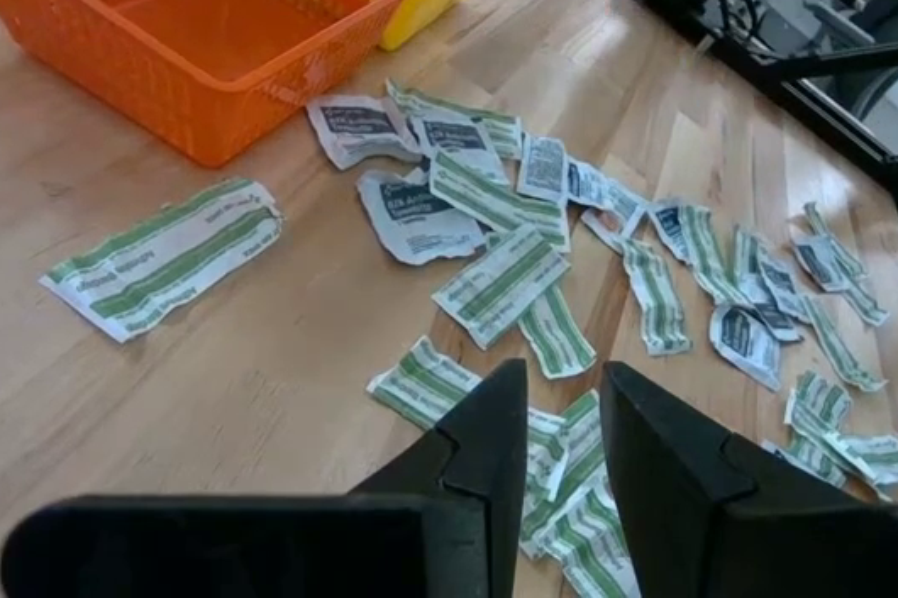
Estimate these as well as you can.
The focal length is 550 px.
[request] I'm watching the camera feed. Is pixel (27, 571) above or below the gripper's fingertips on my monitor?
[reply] In the photo, pixel (27, 571) is below the gripper's fingertips.
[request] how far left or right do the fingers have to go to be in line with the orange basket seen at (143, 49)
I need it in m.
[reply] Roughly 0.136 m left for the orange basket seen at (143, 49).
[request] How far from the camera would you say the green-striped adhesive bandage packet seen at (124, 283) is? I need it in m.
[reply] It's about 0.192 m away.
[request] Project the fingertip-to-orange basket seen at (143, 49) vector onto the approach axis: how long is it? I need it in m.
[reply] 0.104 m along the approach axis.
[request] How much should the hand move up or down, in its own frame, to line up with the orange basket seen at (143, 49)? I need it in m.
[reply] Go 0.071 m up.
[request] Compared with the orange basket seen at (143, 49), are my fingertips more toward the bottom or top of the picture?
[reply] The fingertips are nearer the bottom of the picture than the orange basket seen at (143, 49).
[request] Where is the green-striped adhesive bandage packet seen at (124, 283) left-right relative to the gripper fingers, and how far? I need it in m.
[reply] Maybe 0.148 m left.
